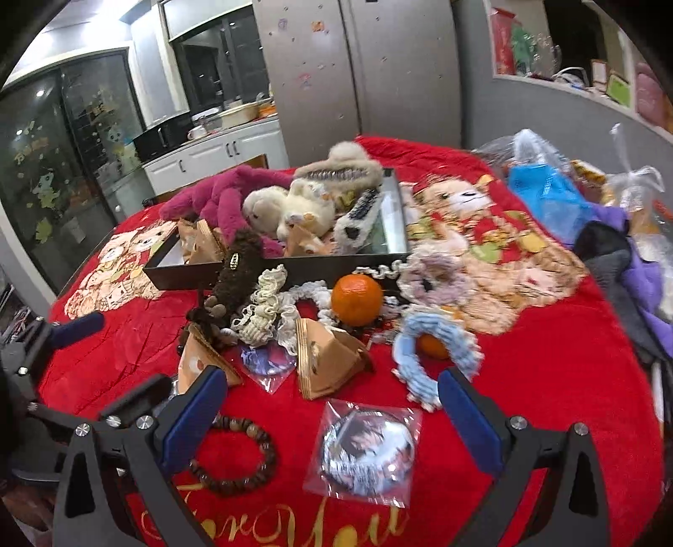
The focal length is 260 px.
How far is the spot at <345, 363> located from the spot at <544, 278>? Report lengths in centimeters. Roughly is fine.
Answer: 22 cm
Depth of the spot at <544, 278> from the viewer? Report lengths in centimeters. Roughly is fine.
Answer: 20 cm
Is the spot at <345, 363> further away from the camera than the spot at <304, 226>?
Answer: no
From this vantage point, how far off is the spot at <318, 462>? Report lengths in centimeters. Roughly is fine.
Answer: 13 cm
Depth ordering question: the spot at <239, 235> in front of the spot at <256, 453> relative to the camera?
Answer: no
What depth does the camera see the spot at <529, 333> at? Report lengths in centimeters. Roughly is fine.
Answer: 17 cm
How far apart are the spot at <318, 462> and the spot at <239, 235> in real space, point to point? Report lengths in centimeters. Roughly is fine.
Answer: 18 cm
